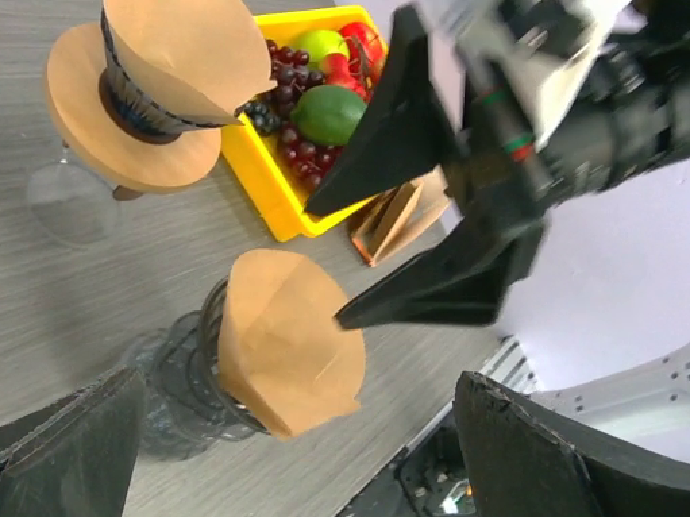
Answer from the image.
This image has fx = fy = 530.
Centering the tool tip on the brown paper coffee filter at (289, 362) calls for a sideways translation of 0.8 centimeters to the left.
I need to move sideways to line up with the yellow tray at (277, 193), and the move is 2.8 centimeters to the left.
